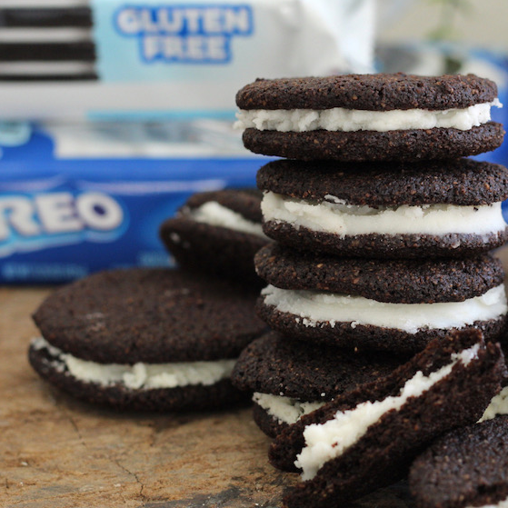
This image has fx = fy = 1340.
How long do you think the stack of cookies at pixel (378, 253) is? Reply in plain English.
From one end to the other, the stack of cookies at pixel (378, 253) is roughly 3.2in.

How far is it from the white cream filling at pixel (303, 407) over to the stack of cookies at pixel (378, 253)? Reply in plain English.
Measured point to point, the white cream filling at pixel (303, 407) and the stack of cookies at pixel (378, 253) are 1.5in apart.

